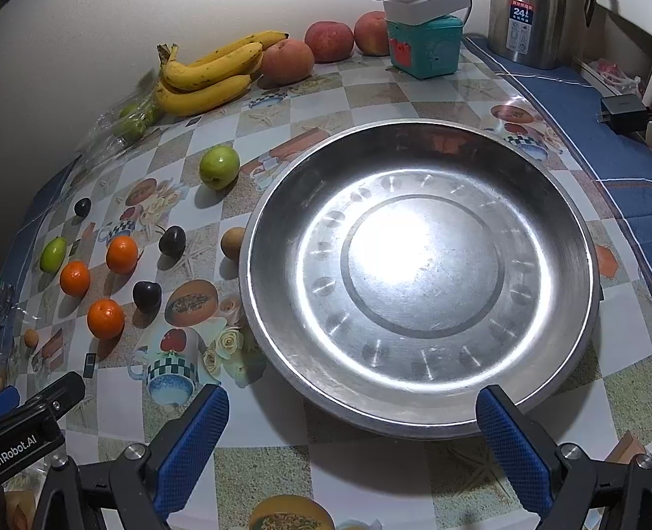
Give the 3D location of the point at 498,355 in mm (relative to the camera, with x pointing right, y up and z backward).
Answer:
(104, -53, -158)

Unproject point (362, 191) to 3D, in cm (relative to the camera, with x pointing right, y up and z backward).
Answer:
(2.9, 6.0, -24.3)

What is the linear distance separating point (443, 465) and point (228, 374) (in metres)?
0.15

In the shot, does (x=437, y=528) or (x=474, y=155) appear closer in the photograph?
(x=437, y=528)

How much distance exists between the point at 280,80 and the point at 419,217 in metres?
0.30

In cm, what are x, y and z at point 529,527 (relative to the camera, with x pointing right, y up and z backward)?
(11.4, -14.6, -9.4)

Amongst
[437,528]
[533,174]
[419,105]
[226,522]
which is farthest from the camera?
[419,105]

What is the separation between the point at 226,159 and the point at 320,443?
24.4cm

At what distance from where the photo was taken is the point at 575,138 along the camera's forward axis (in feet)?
0.79

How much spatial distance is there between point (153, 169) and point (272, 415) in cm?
34.1

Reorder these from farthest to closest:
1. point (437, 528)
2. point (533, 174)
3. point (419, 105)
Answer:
point (419, 105) > point (533, 174) > point (437, 528)

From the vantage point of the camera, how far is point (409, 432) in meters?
0.12

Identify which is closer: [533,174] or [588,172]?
[533,174]

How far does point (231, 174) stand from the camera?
268 mm

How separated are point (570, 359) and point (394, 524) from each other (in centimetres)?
13.3

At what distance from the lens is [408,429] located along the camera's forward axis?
4.88 inches

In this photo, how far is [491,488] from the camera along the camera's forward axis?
11.6 centimetres

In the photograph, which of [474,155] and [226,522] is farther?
[474,155]

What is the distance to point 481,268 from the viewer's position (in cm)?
19.0

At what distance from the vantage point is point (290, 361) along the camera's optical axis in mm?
155

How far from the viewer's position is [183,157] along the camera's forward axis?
1.101 ft

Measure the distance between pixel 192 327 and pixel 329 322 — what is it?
0.11 metres

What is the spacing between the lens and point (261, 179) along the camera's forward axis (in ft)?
0.91
